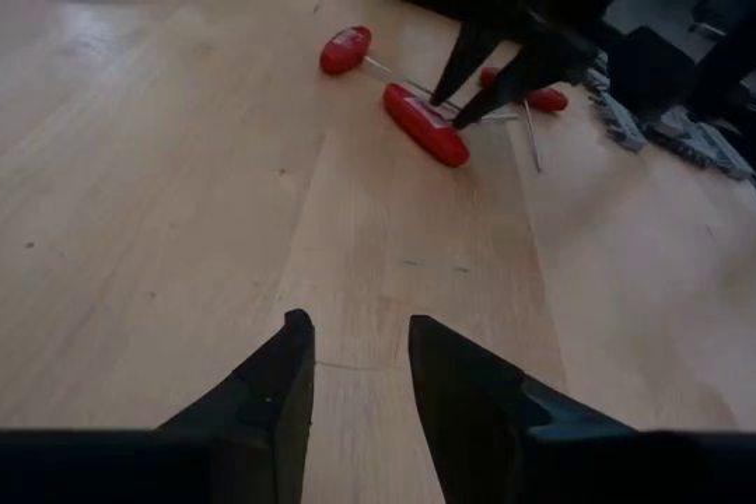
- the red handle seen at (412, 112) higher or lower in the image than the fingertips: higher
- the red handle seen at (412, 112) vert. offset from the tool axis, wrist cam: up by 43 millimeters
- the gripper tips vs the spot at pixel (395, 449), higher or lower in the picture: higher
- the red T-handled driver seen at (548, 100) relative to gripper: right by 180 millimeters, up by 50 millimeters, forward by 297 millimeters
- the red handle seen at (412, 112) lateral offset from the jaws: right by 50 millimeters
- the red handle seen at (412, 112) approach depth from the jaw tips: 208 millimeters
